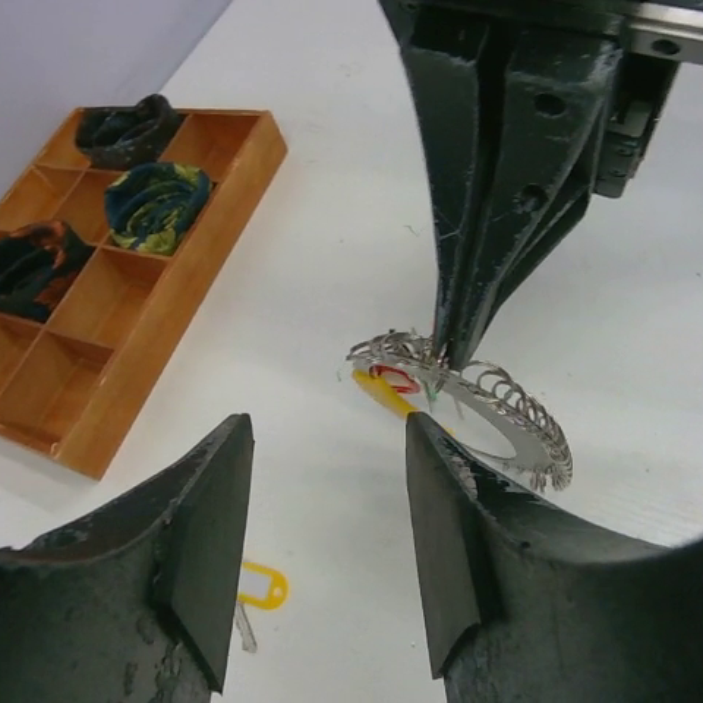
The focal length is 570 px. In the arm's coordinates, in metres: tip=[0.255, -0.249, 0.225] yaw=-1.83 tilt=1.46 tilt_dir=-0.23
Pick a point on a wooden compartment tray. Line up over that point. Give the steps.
Wooden compartment tray: at (60, 387)
Going straight down, the gripper lands at: (454, 579)
Gap right in the image ≈ -0.301 m
Gap up in the image ≈ 0.169 m
Image right, in the arm's axes = (cos(yaw), sin(yaw)) = (cos(-1.83), sin(-1.83)) = (-0.256, -0.967)
Image up, in the arm's axes = (-sin(yaw), cos(yaw)) = (0.967, -0.256)
Move = gap right × image right + gap up × image up = -0.301 × (-0.256, -0.967) + 0.169 × (0.967, -0.256) = (0.240, 0.248) m
Target = tip + move = (0.255, -0.249) + (0.240, 0.248) = (0.495, -0.001) m
Distance to move = √(0.240² + 0.248²) = 0.345 m
Lined up to begin with (within 0.02 m)? 0.345 ≥ 0.02, so no
